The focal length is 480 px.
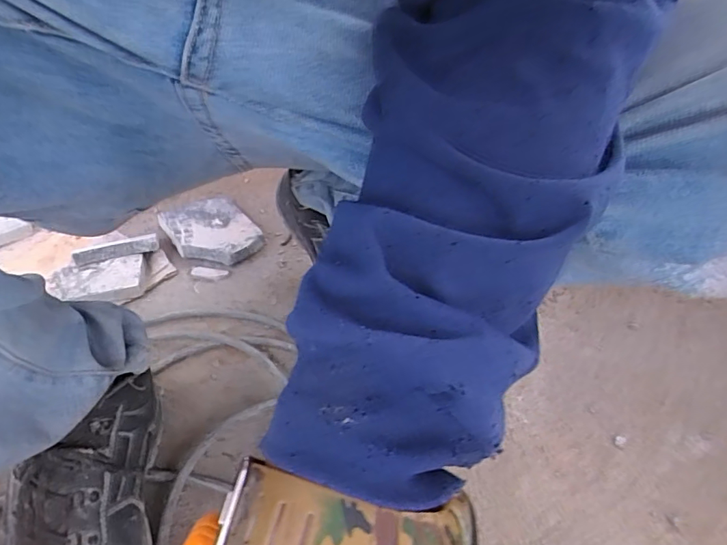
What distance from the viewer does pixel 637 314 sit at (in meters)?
0.582

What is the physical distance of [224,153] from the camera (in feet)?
1.114

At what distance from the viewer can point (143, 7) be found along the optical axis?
7.10 inches

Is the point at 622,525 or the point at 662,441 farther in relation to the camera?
the point at 662,441

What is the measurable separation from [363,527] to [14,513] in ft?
1.102

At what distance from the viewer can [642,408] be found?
0.500 m

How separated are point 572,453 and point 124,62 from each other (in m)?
0.475

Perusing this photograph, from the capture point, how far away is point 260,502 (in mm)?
127

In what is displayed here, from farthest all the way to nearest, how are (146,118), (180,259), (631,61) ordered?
(180,259), (146,118), (631,61)

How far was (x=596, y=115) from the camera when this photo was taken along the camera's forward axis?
0.151 m

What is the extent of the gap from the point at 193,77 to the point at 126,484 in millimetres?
310

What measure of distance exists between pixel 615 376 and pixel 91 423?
1.659 ft

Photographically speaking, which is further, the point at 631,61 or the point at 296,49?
the point at 296,49

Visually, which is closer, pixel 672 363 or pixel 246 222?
pixel 672 363

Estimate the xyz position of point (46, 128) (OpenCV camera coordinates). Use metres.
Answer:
(-0.158, -0.072, 0.229)

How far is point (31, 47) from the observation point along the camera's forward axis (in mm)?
188

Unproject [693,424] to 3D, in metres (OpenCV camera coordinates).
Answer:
(0.316, 0.147, 0.489)

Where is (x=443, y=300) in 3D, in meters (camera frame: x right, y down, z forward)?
(0.022, 0.008, 0.136)

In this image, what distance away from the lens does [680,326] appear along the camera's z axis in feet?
1.852

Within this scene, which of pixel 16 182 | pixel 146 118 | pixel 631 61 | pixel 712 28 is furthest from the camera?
pixel 146 118

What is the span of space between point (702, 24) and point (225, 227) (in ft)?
2.034

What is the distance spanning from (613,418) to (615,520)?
0.101m

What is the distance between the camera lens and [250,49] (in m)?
0.195
